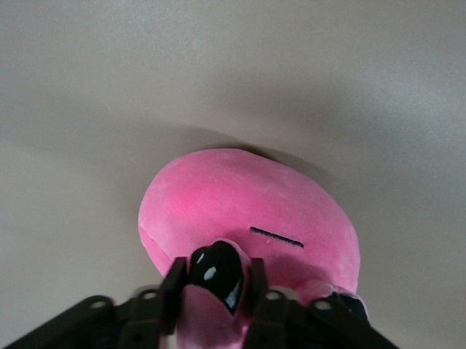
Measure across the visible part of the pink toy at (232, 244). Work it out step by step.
Real size: about 13.7 cm
Opposite edges: (159, 269), (340, 208)
Size in the image = sqrt((340 - 159)^2 + (269 - 208)^2) = 191 px
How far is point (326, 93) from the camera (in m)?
0.258
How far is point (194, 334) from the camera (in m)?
0.120
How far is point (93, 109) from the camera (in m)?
0.270
